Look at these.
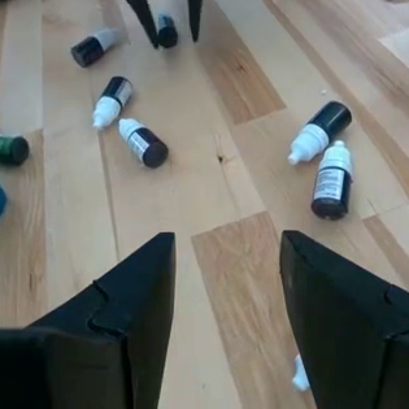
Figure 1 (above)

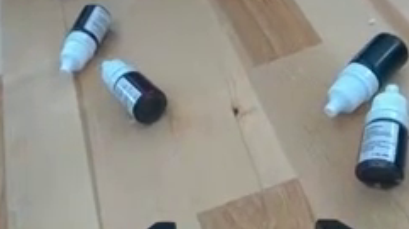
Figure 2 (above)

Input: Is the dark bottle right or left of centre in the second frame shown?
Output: right
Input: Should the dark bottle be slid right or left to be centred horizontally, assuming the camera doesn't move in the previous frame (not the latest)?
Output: left
